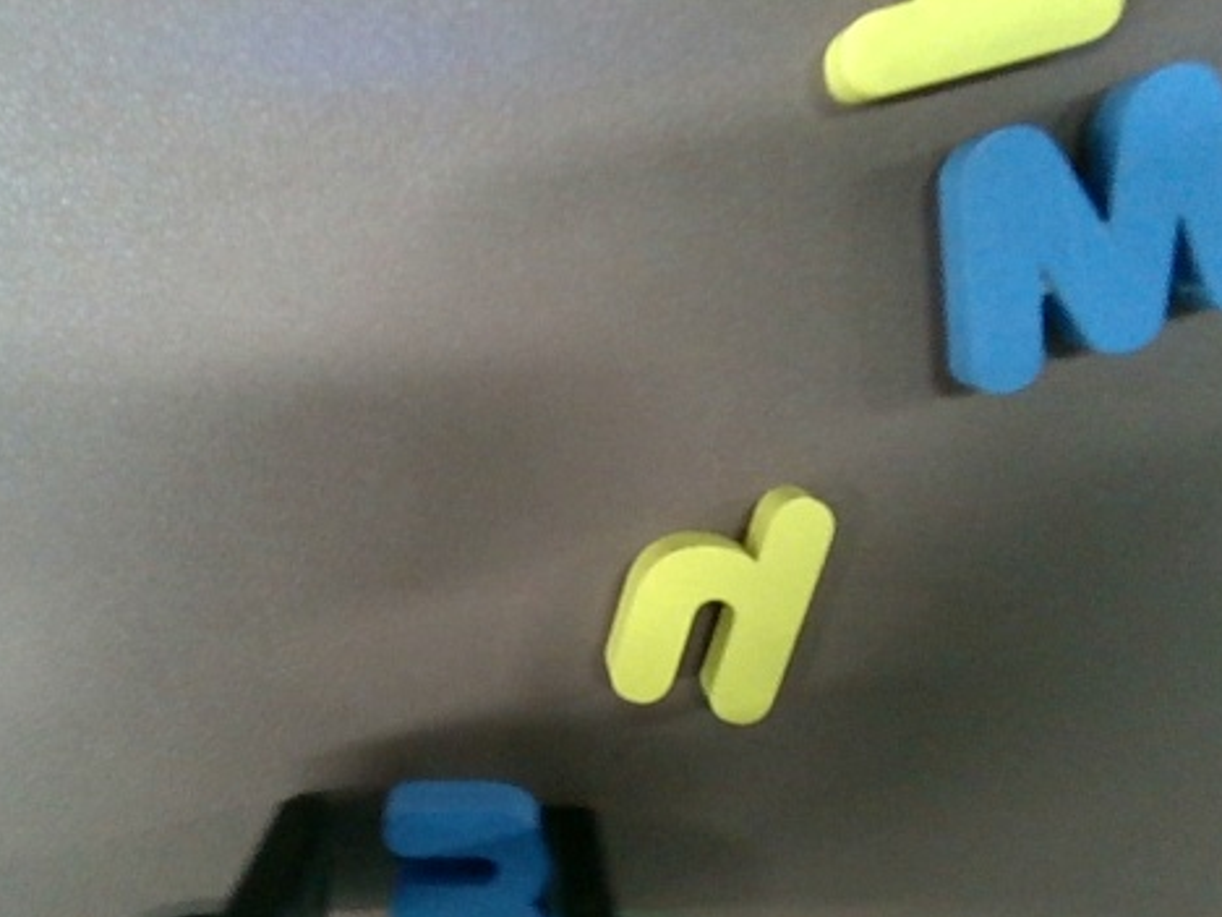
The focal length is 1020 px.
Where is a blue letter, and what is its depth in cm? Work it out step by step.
Pixel: (1173, 212)
Edge pixels: (1064, 156), (1130, 348)
Span in the image = sqrt((1130 - 1064)**2 + (348 - 156)**2) = 203 px
Real span ~ 2.6 cm
Distance = focal length * real span / span in the image = 1020 * 2.6 / 203 = 13.1 cm
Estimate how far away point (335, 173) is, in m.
0.128
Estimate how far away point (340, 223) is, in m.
0.129
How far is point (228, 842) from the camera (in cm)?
15.7
